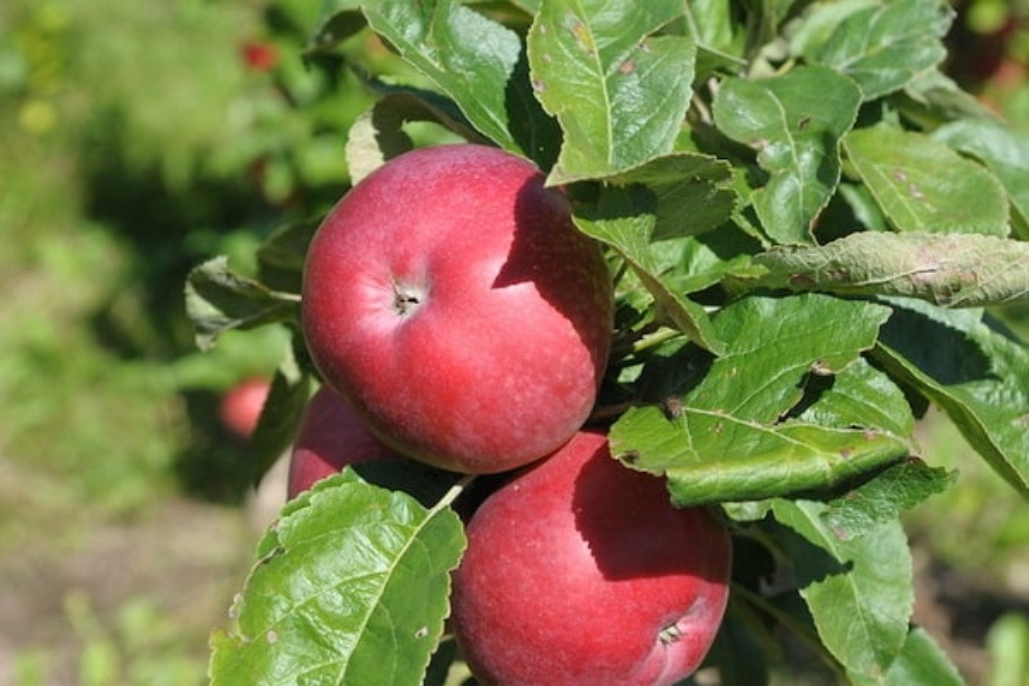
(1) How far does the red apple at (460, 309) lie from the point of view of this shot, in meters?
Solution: Close to 0.493m.
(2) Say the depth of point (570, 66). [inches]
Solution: 20.4in or so.
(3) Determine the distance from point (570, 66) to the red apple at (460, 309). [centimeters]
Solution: They're about 6.8cm apart.
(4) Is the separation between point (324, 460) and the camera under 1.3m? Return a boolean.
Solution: true
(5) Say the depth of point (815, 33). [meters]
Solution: It's roughly 0.620m from the lens.
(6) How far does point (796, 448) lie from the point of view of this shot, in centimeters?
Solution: Close to 46.9cm.
